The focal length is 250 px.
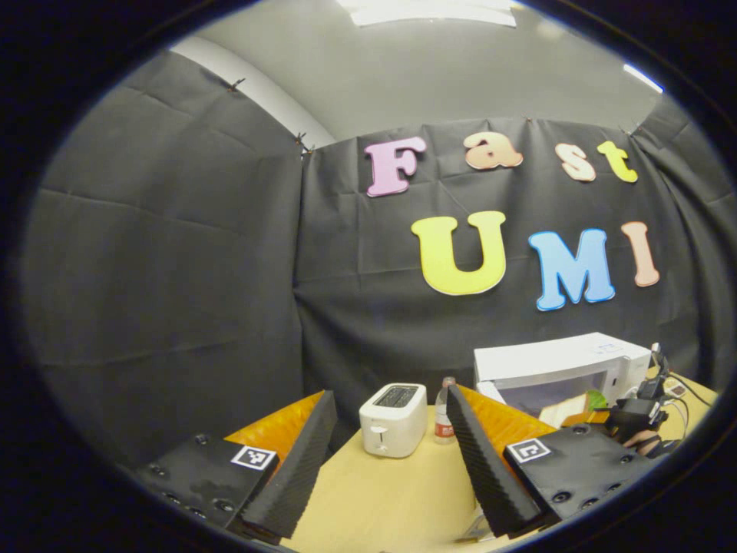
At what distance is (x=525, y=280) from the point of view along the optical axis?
0.740 m

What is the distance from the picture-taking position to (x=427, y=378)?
2.586 feet

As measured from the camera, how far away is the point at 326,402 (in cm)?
12.3

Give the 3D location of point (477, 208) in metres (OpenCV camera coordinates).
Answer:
(0.412, -0.297, 0.836)

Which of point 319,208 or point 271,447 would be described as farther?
point 319,208

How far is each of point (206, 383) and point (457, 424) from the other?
704mm

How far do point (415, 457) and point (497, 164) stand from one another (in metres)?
1.216

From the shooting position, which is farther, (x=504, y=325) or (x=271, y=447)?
(x=504, y=325)

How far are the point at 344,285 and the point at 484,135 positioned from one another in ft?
3.332

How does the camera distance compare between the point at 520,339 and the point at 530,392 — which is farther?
the point at 520,339

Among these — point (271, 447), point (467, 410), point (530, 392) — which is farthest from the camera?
point (530, 392)

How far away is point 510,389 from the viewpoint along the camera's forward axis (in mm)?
394

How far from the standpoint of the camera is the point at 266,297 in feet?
2.670

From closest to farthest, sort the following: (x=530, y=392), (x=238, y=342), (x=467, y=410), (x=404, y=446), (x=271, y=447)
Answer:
1. (x=271, y=447)
2. (x=467, y=410)
3. (x=530, y=392)
4. (x=404, y=446)
5. (x=238, y=342)

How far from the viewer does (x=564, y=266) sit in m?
0.689

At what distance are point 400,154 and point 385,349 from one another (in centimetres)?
97.3

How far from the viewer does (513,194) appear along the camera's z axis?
79.5 centimetres

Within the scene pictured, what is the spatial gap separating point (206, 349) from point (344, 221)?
75.8cm

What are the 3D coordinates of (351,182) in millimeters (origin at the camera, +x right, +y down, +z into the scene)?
(-84, -491, 1053)

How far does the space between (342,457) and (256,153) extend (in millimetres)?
1237

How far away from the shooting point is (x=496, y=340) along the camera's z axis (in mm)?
741

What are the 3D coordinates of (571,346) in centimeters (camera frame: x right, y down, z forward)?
(54.6, 21.5, 46.8)

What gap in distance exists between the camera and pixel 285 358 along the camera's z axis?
823 millimetres
